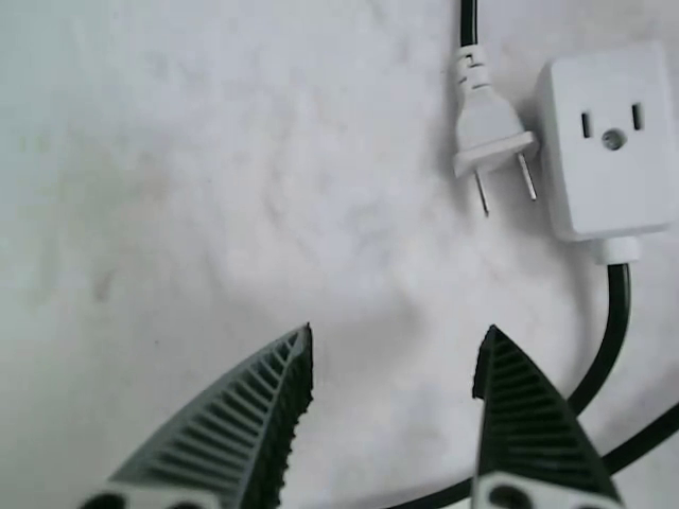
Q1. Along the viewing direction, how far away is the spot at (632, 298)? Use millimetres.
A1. 127 mm

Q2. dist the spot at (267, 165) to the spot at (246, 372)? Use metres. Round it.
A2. 0.06 m

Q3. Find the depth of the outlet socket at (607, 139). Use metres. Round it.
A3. 0.11 m

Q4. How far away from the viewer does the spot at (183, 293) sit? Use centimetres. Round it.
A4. 15 cm

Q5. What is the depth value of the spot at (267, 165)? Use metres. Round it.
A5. 0.14 m

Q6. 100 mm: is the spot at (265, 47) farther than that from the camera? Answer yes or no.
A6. Yes

